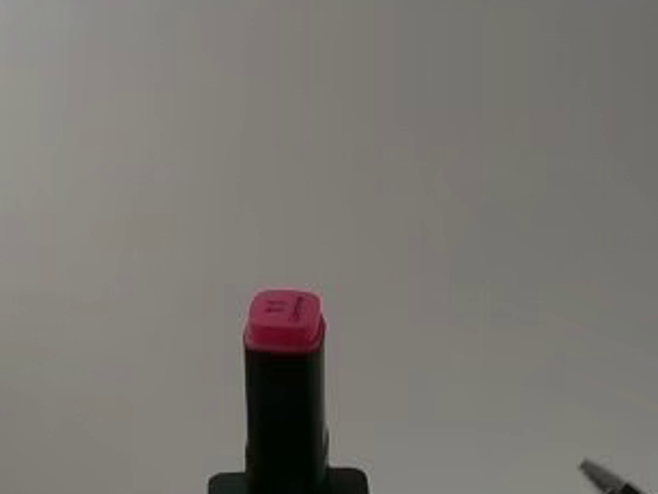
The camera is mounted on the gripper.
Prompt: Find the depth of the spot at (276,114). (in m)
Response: 0.437 meters

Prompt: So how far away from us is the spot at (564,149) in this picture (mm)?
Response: 383 millimeters

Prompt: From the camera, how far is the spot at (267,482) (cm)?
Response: 15.2 centimeters

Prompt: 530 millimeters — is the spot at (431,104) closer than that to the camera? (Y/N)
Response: Y

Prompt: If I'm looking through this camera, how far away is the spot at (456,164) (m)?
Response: 0.410 meters

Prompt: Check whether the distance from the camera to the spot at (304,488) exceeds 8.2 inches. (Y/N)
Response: N

